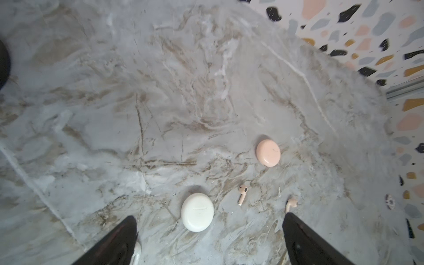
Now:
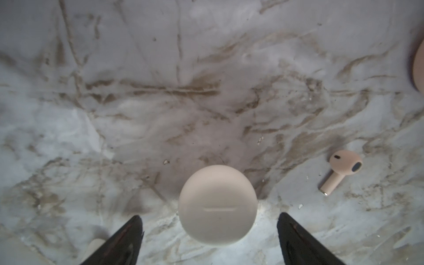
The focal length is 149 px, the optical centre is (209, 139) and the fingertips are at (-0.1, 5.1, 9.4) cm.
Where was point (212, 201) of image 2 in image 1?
[197, 205]
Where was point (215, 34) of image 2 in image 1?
[195, 145]
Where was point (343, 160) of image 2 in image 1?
[242, 188]
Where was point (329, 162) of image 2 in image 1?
[239, 190]
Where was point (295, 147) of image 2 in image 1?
[225, 184]
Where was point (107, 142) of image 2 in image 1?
[149, 185]
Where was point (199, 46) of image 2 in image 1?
[189, 148]
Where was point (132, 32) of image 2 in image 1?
[166, 144]
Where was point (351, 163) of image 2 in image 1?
[244, 188]
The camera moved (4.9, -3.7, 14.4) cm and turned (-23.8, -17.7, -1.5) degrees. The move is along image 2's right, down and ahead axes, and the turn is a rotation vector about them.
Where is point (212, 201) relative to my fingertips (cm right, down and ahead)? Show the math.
Same point in image 1: (197, 205)
Lens distortion: small, but non-square pixels can throw off triangulation
Depth ≈ 8.3 cm
Right of the camera ≈ 0.2 cm
Down from the camera ≈ 3.2 cm
From the fingertips = (right, down, depth) - fingertips = (0.2, 3.2, 8.3) - (-0.1, 5.1, 9.4) = (0.3, -1.9, -1.1) cm
Between the fingers? no
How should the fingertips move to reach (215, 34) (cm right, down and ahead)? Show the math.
Same point in image 1: (195, 145)
Lens distortion: small, but non-square pixels can throw off triangulation
Depth ≈ 8.6 cm
Right of the camera ≈ 0.4 cm
Down from the camera ≈ -5.7 cm
From the fingertips = (right, down, depth) - fingertips = (0.4, -5.7, 8.6) - (-0.1, 5.1, 9.4) = (0.5, -10.8, -0.8) cm
Between the fingers? no
